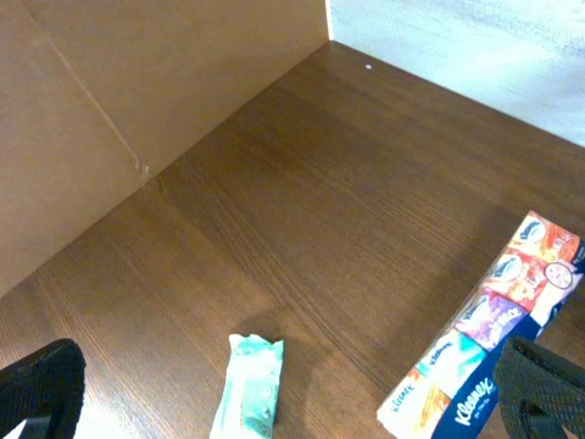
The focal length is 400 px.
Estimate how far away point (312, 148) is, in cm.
60.1
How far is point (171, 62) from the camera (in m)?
0.535
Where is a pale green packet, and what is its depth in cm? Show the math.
Location: (249, 401)
Edge pixels: (226, 385), (276, 394)
Apparent span = √((276 - 226)² + (394 - 385)²) = 51 px
True span ≈ 5.2 cm
Depth = focal length · true span / apparent span = 400 · 5.2 / 51 = 40.8 cm
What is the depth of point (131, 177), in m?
0.590
